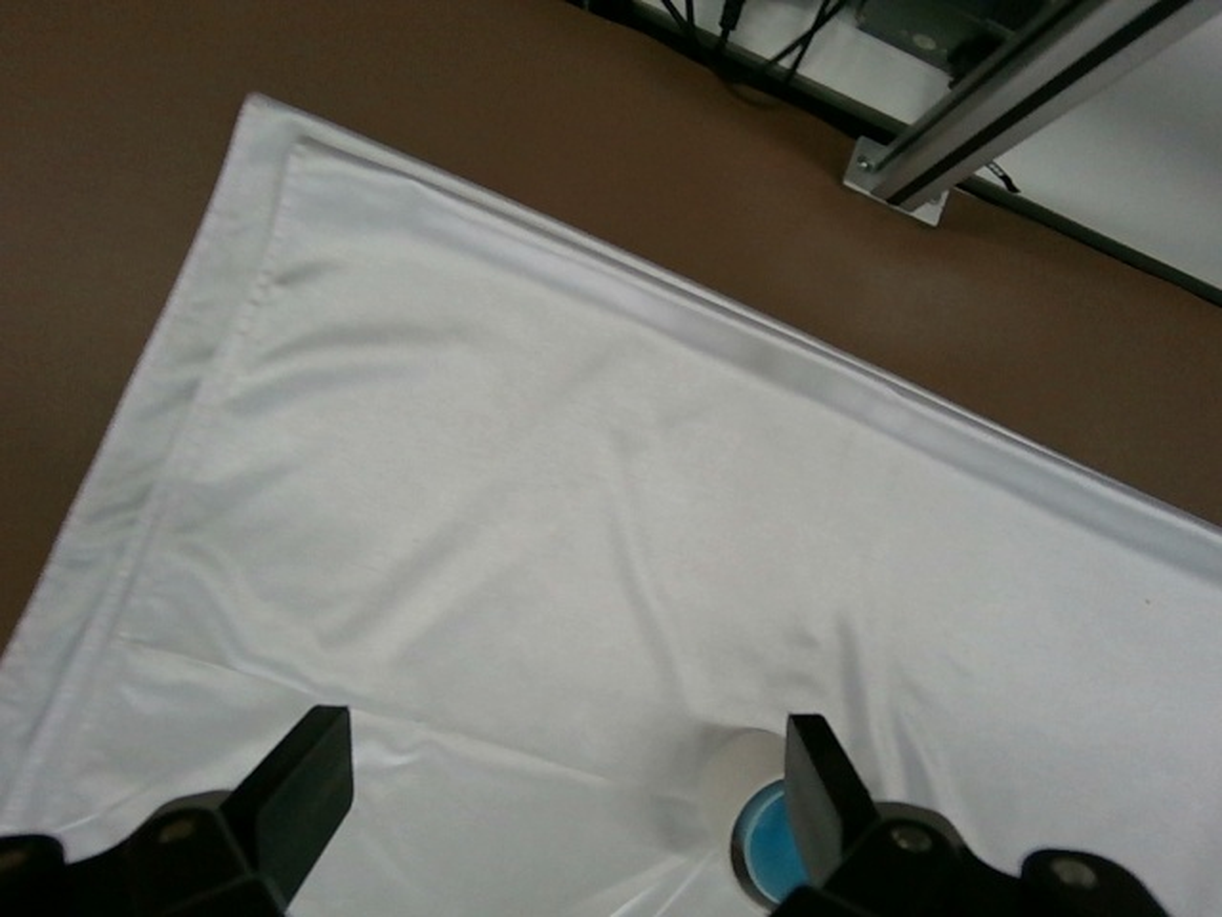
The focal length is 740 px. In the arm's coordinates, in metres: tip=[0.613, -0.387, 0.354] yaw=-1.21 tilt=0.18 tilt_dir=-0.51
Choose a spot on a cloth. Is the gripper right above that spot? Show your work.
Cloth: pixel (451, 472)
Spot straight below the gripper: (531, 572)
Offset right in the picture ≈ -0.054 m
Offset up in the picture ≈ 0.070 m
Picture right, in the arm's axes = (cos(yaw), sin(yaw)) = (cos(-1.21), sin(-1.21)) = (0.353, -0.936)
Picture up, in the arm's axes = (-sin(yaw), cos(yaw)) = (0.936, 0.353)
Move = offset right × picture right + offset up × picture up = -0.054 × (0.353, -0.936) + 0.070 × (0.936, 0.353) = (0.046, 0.075) m
Goal = tip + move = (0.613, -0.387) + (0.046, 0.075) = (0.659, -0.312) m
Distance to move = √(0.046² + 0.075²) = 0.088 m
Lined up (within 0.02 m)? 0.088 ≥ 0.02, so no
